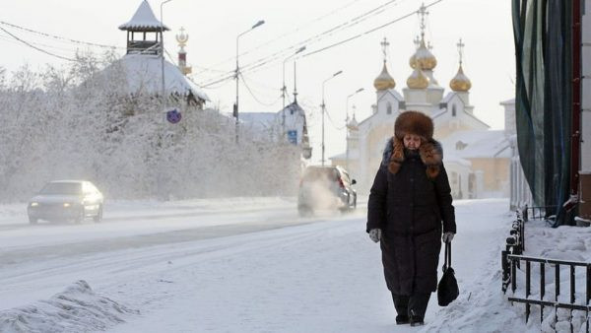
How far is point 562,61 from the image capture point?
25.6 meters

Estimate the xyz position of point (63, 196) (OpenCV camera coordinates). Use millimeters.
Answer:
(-6789, 879, 35594)

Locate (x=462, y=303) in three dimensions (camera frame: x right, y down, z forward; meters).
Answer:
(1.38, 1.14, 10.05)

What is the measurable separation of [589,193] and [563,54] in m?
3.01

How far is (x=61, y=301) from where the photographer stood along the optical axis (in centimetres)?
1127

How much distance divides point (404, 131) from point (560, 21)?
53.0ft

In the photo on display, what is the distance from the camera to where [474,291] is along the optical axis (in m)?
11.8

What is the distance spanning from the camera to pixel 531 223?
1047 inches

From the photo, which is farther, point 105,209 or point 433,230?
point 105,209

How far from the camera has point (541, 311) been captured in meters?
8.79

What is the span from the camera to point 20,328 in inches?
381

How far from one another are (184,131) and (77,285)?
6024 cm

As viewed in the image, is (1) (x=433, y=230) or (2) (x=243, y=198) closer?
(1) (x=433, y=230)

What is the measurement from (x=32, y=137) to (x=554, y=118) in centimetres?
3149

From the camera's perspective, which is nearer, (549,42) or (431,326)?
(431,326)

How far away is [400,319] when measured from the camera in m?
10.7

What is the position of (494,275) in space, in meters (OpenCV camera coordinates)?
(1.85, 1.01, 11.30)

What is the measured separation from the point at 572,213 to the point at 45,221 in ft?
61.4

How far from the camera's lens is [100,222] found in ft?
123

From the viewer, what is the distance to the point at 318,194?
41031mm

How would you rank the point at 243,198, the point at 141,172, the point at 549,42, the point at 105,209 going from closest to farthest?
the point at 549,42, the point at 105,209, the point at 141,172, the point at 243,198

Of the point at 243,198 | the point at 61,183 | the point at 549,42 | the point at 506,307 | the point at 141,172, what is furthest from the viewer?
the point at 243,198

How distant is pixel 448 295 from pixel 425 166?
3.67ft
